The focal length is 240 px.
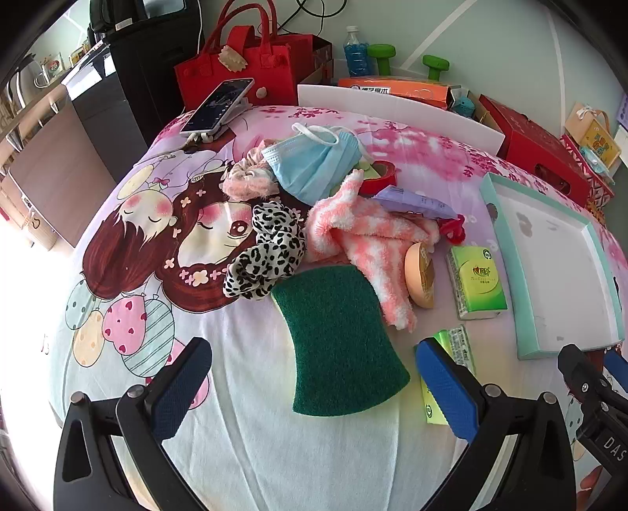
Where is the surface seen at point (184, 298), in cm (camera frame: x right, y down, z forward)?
(-11.3, 2.5, 19.2)

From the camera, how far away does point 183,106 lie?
0.459 metres

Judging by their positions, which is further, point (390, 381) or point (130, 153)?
point (130, 153)

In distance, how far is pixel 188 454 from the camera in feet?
0.419

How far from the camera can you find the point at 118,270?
0.668 ft

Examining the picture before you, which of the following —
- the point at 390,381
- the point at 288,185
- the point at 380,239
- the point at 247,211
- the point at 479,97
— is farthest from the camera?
the point at 479,97

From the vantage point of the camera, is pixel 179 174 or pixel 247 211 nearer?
pixel 247 211

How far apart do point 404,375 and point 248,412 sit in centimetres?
11.1

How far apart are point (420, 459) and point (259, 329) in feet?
0.530

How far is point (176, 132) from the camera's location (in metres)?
0.317

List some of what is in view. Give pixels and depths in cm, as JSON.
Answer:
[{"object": "phone", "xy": [218, 104], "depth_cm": 31.8}, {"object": "blue face mask", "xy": [314, 165], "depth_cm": 20.5}, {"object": "leopard-print scrunchie", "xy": [271, 252], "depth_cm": 15.5}, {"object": "purple packet", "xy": [417, 203], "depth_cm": 15.3}, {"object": "pink scrunchie", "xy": [246, 178], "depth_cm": 21.4}, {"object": "green scouring sponge", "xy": [337, 337], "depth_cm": 14.4}]

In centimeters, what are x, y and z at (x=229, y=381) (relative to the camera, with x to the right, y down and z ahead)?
(-6.2, 8.3, 15.9)

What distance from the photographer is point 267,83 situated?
1.225ft

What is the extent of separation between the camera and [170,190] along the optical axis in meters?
0.246

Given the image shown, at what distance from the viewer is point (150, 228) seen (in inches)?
8.88

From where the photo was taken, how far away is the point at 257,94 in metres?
0.390

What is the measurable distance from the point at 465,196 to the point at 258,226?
252 millimetres

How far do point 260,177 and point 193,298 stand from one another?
0.123m
